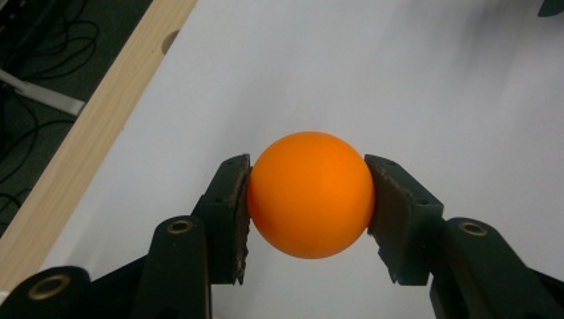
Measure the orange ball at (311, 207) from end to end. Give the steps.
Actual span ≈ 3.6 cm
Endpoints: (311, 132), (311, 258)
Span in pixels = 258 - 132 = 126 px
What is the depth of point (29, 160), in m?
1.247
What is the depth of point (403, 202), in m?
0.068
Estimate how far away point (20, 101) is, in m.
1.347
